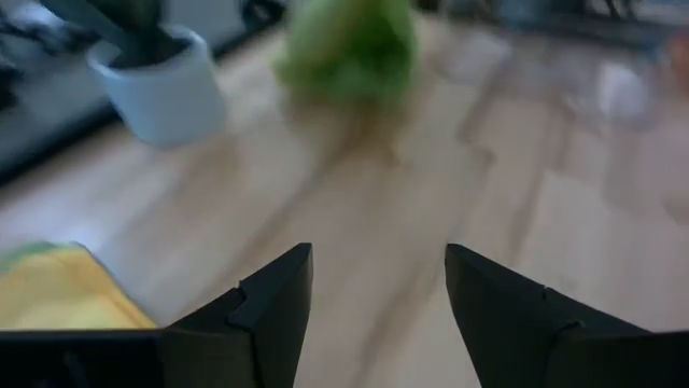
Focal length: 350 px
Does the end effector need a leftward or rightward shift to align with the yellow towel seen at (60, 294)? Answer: Left
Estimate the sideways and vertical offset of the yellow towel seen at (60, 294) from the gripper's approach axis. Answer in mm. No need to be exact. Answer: Left by 175 millimetres, down by 65 millimetres
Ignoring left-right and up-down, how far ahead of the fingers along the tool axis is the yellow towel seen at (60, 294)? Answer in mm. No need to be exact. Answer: Approximately 70 millimetres
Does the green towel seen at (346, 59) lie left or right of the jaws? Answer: Left
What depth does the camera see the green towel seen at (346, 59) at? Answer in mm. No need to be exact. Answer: Approximately 355 millimetres
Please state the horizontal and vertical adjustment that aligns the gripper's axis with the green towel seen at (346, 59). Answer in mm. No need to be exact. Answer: Left by 13 millimetres, up by 66 millimetres
